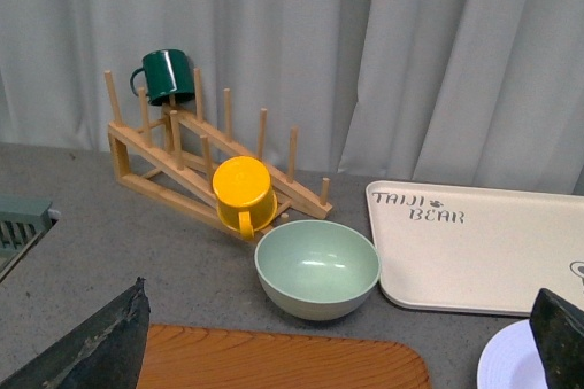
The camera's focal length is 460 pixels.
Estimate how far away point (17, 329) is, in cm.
45.9
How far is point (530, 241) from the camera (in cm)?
64.7
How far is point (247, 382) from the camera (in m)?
0.412
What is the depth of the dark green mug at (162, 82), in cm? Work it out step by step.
Real span ≈ 7.8 cm
Edge pixels: (159, 51), (164, 103)
Apparent span = √((164 - 159)² + (103 - 51)²) = 52 px
Depth = focal length × real span / apparent span = 460 × 7.8 / 52 = 69.0 cm
